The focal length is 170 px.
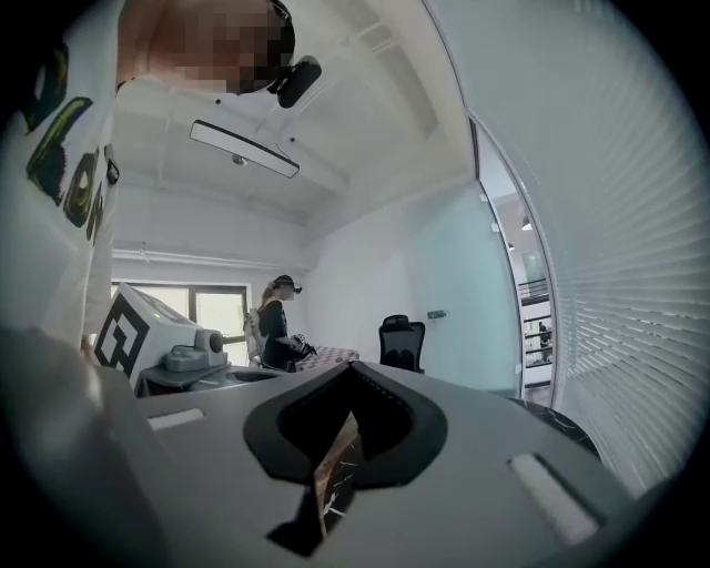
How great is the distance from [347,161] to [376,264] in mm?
1805

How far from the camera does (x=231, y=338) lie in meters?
2.405

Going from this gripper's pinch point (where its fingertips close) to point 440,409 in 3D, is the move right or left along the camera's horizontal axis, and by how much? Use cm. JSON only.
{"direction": "right", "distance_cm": 4.0}

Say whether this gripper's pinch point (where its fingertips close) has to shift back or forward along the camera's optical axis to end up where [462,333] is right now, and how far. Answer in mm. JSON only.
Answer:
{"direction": "forward", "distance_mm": 1414}

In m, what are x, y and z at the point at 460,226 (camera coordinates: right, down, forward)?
(1.186, -0.592, 1.604)

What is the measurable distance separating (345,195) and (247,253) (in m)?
1.898

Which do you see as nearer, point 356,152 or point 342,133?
point 342,133

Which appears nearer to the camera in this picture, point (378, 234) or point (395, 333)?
point (395, 333)

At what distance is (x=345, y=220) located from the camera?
106.22 inches

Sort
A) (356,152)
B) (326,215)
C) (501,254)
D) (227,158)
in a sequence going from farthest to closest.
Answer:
(326,215) → (356,152) → (227,158) → (501,254)

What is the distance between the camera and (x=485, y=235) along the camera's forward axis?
1444 millimetres

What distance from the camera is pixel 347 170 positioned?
260.4 centimetres

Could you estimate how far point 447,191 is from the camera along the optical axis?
1.700 metres

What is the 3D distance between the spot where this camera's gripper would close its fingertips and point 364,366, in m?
0.016

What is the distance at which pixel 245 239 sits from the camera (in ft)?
7.902

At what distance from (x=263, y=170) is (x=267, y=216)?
34.71 inches

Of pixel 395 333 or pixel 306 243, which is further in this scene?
pixel 306 243

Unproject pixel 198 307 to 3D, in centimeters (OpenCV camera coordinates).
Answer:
(-249.2, 43.7, 211.4)

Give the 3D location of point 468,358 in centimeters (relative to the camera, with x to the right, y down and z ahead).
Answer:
(120.6, 81.3, 144.6)

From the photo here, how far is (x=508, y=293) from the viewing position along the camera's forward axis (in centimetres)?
128.0

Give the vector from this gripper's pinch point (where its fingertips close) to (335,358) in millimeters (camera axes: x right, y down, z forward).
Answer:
(-156, 692, 1399)

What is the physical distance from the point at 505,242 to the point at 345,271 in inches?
82.66

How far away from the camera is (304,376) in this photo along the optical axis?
82 millimetres

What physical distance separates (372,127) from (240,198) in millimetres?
2432

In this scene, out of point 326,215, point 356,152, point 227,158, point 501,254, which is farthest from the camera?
point 326,215

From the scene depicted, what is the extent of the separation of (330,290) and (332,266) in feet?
1.298

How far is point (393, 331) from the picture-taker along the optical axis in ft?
5.642
